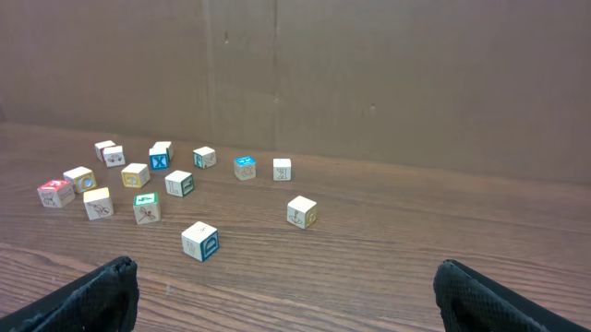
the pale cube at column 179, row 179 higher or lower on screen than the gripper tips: higher
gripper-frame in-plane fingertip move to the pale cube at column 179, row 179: 17.9 cm left, then 14.3 cm down
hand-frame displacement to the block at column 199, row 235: 10.9 cm left, then 14.7 cm down, then 20.8 cm forward
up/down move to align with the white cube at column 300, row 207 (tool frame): 14.9 cm down
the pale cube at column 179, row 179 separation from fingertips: 41.2 cm
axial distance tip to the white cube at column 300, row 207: 27.4 cm
